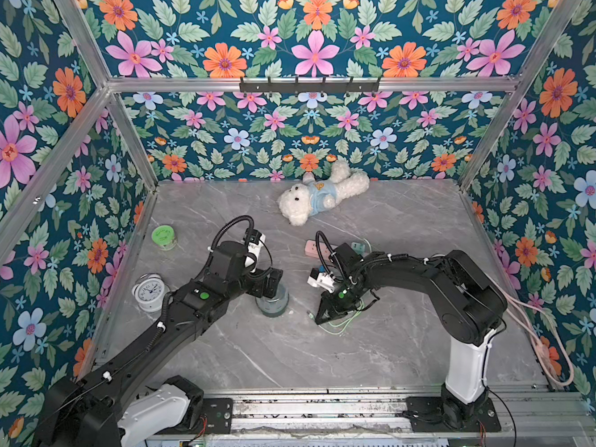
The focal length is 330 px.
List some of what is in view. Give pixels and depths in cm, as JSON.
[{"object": "green round container", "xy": [163, 237], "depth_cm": 101.9}, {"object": "white teddy bear toy", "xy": [298, 202], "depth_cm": 106.0}, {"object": "white alarm clock", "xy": [149, 290], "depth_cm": 92.3}]
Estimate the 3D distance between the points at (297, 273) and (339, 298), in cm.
20.1
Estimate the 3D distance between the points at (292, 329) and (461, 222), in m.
0.680
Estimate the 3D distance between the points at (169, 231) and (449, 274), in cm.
80.6
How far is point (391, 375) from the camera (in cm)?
81.1
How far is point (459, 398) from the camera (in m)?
0.638
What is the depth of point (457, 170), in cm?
123.3
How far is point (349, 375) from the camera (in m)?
0.812
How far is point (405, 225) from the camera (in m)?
1.106
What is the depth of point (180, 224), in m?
1.108
